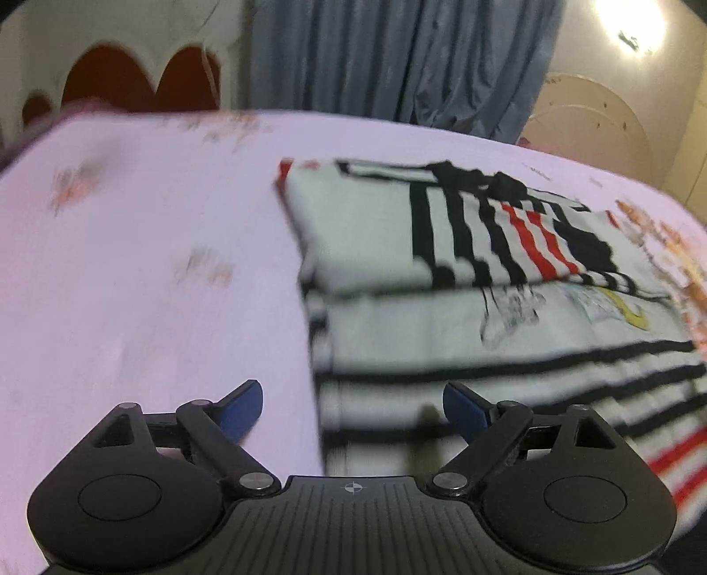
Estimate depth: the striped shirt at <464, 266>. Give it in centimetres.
25.7 cm.

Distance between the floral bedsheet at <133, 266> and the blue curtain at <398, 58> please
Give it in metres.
1.570 m.

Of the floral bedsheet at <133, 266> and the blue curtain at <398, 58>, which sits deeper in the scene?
The blue curtain.

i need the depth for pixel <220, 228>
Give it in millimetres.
248 mm.

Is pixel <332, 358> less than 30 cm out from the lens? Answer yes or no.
Yes.

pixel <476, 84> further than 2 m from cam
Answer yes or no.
No.

